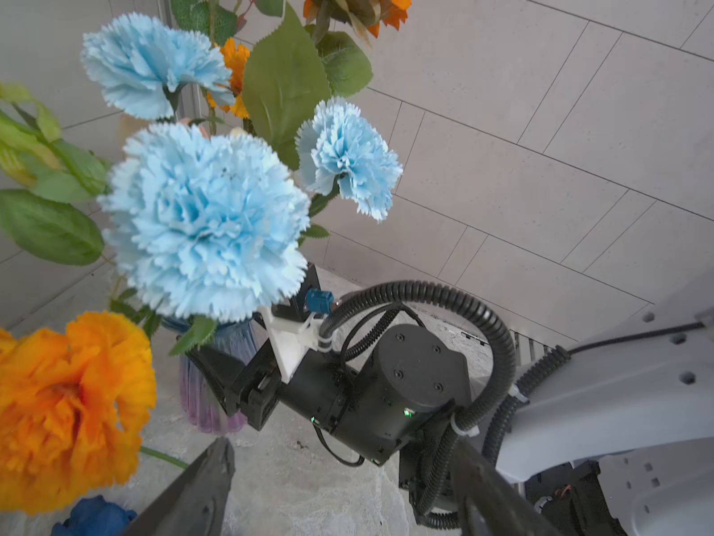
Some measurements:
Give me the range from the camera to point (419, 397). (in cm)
18.1 cm
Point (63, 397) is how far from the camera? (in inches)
3.9 in
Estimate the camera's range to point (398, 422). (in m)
0.199 m
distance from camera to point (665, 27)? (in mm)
345 mm
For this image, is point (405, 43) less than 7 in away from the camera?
No
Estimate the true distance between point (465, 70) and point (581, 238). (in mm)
303 mm
